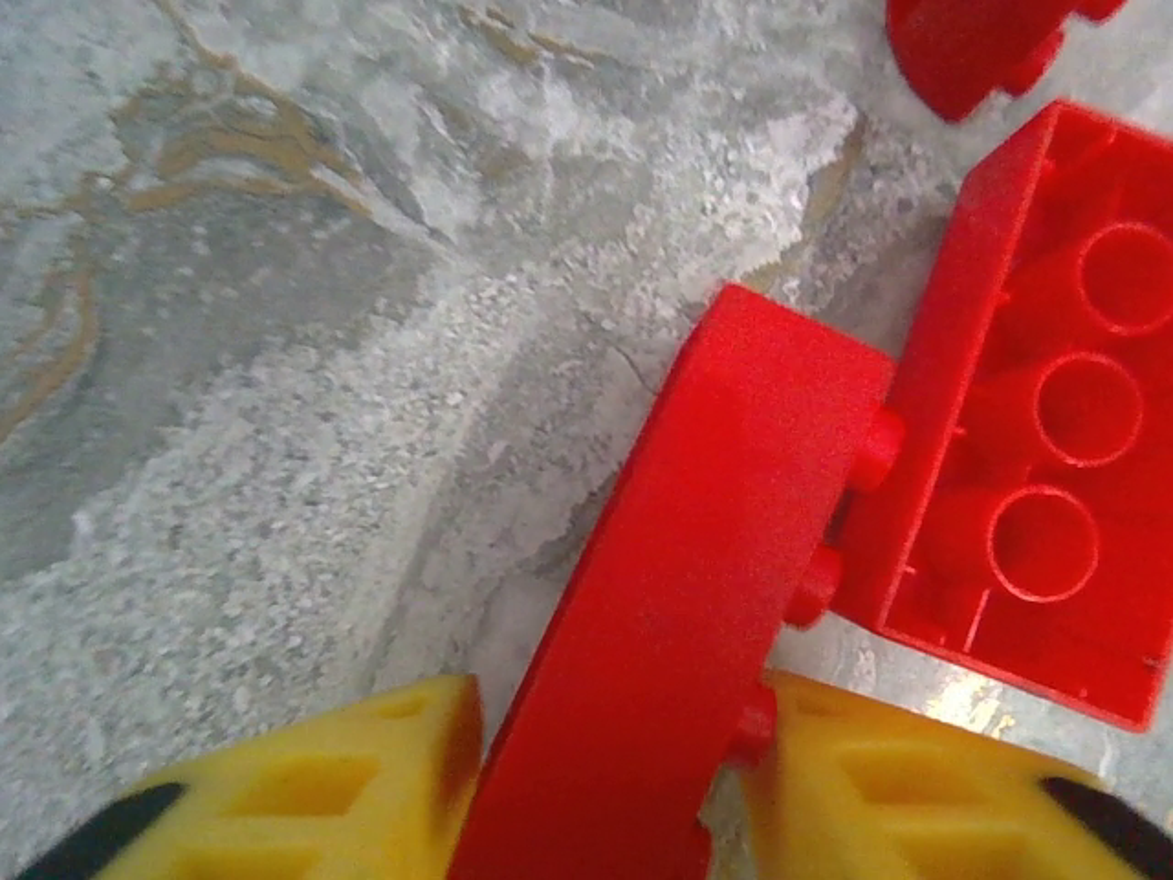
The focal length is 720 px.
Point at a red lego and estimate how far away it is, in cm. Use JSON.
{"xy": [642, 692], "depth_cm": 7.0}
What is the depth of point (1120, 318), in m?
0.081
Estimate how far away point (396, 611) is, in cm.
9.9
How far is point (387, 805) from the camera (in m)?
0.060
